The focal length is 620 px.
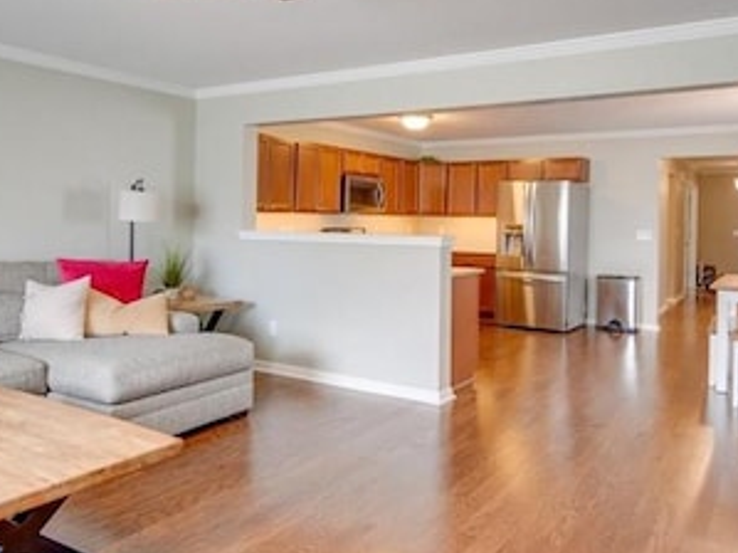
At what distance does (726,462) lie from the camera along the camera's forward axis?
3.12 meters

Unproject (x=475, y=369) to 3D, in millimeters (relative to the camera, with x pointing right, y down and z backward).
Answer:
(901, 719, -5019)

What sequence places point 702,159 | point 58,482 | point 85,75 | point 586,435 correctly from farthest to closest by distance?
point 702,159, point 85,75, point 586,435, point 58,482

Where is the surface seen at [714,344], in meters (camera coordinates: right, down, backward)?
(2.63, 0.50, -4.45)

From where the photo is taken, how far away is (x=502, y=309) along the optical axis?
7213 mm

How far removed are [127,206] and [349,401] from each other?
2.13m

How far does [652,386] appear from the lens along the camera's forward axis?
15.1 ft

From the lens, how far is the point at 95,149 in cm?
490

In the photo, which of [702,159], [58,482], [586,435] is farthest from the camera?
[702,159]

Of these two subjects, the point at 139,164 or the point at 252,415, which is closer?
the point at 252,415

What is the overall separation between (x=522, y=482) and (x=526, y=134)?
5204mm

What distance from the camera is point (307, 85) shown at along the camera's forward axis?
4.73 m

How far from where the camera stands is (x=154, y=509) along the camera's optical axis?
9.36ft

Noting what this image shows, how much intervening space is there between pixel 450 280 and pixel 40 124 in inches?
122

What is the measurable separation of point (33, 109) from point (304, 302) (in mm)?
2343

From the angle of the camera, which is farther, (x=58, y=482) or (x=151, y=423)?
(x=151, y=423)

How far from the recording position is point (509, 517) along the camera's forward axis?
8.78 feet

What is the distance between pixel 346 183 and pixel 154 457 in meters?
4.86

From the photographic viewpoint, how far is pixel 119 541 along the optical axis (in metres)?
2.59

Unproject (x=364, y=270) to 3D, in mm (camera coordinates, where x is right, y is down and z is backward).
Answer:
(3, -75, -4605)

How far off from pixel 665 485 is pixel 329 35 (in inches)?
119

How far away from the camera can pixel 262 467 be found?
326 centimetres

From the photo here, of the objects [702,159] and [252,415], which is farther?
[702,159]
